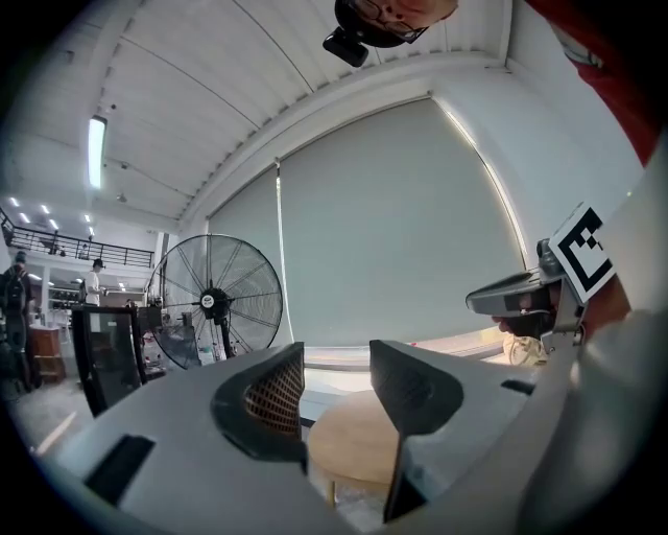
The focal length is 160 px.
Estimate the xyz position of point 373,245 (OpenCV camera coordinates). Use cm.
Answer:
(25.6, -13.4, 102.5)

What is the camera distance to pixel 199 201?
171.5 cm

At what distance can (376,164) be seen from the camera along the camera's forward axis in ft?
3.51

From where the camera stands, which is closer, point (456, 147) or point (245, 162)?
point (456, 147)

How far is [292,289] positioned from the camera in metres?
1.25

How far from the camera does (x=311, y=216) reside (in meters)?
1.25

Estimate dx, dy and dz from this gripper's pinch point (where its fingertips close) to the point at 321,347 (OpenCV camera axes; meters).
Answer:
(-0.102, 0.561, 0.980)

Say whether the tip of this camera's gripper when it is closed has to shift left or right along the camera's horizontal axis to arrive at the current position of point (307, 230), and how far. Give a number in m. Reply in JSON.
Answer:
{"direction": "left", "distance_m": 0.229}

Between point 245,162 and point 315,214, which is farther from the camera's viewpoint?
point 245,162

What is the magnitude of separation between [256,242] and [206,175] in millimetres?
1331

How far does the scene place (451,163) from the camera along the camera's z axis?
0.85 metres

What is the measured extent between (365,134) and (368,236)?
3.168ft

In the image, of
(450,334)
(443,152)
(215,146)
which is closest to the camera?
(450,334)

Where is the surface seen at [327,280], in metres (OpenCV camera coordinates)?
(-0.054, 0.113, 1.131)

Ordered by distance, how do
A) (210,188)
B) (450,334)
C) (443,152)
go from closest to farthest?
(450,334) < (443,152) < (210,188)

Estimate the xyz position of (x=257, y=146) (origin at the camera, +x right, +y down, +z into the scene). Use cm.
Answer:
(-82.7, -126.6, 134.7)

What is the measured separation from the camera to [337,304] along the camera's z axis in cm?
108.0

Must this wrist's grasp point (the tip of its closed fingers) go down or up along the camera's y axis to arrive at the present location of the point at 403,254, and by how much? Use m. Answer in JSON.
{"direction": "up", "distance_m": 0.120}

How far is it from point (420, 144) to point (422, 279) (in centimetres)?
102.2

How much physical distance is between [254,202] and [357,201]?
1.21 meters

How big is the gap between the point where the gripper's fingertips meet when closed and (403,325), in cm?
94.5

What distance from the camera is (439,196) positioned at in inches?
34.35

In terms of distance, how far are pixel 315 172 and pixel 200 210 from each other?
190.6 centimetres

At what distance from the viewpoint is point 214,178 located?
62.60 inches

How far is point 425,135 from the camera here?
92.9 cm

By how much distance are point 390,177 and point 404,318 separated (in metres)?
0.97

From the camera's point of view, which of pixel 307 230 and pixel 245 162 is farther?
pixel 245 162
